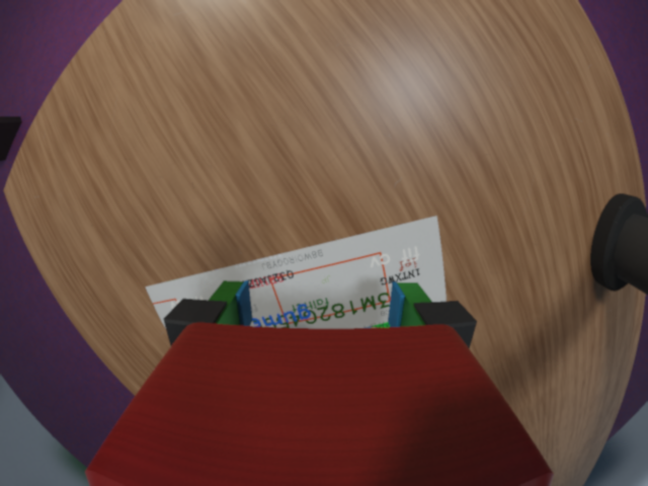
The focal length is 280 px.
**Estimate the distance between the camera and point (351, 262). Measure in cm. Tell me briefly.**
17.0 centimetres from the camera.

**Estimate the distance between the camera and point (68, 192). Measure in cm. Tell me briefly.**
15.9 centimetres from the camera.

**Estimate the distance between the camera and point (501, 72). Measure in cm. Tell me briefly.**
13.1 centimetres from the camera.

**Estimate the distance between the camera and point (547, 218). Measure in cm. Tell me briefly.**
15.8 centimetres from the camera.

**Estimate the distance between the camera and point (126, 365). Measure in cm. Tell me briefly.**
20.7 centimetres from the camera.

**Estimate the distance between the camera and point (86, 279). Measure in cm. Tell me briefly.**
18.1 centimetres from the camera.

**Point (125, 240) — depth? Measure in cm. Tell me briefly.**
Around 16.9 centimetres.

**How distant is point (501, 72) from point (86, 279)? Measure in cm. Tell me briefly.**
They're about 35.5 centimetres apart.

